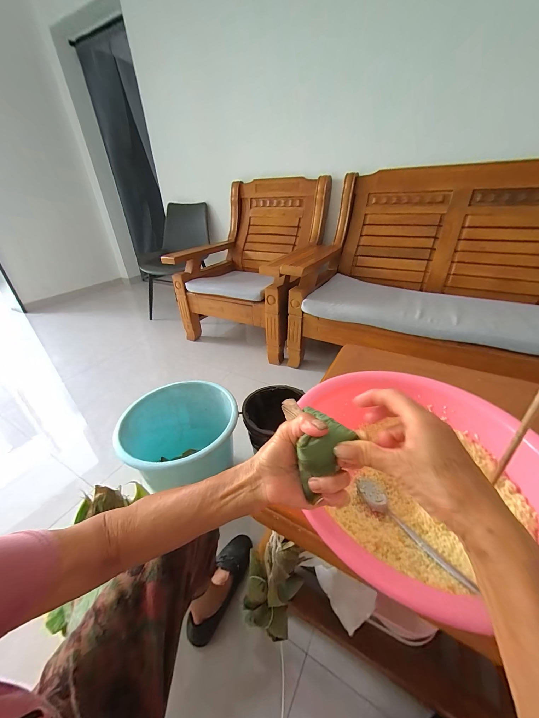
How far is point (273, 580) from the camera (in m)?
0.429
